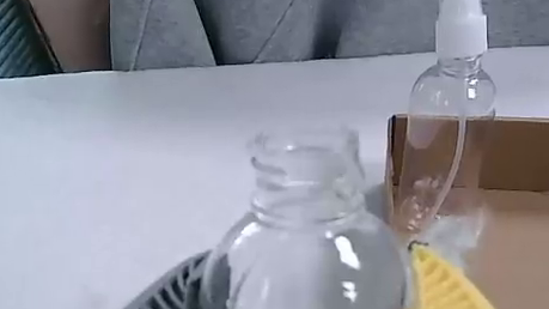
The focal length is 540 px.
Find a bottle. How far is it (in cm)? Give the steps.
Pixel: (451, 111)
Edges: (410, 104), (492, 116)
Size in pixels = √((492 − 410)² + (116 − 104)²) = 83 px
True size ≈ 4.1 cm
Distance from the camera = focal length × true size / size in pixels = 540 × 4.1 / 83 = 26.7 cm
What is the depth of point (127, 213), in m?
0.34
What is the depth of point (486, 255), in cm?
29.9
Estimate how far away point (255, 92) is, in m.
0.43
